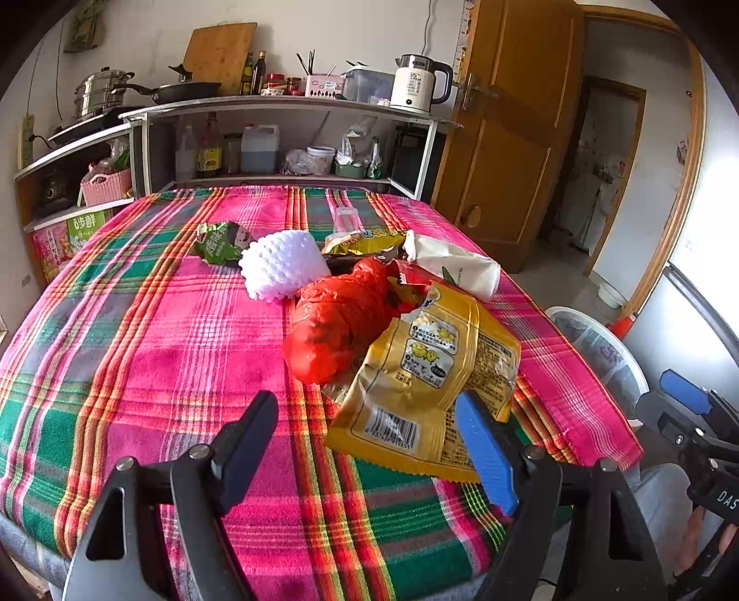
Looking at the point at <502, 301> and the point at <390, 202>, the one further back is the point at <390, 202>.
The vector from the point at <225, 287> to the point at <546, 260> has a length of 247.7 cm.
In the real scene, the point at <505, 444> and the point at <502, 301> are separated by 24.3 cm, point to point.
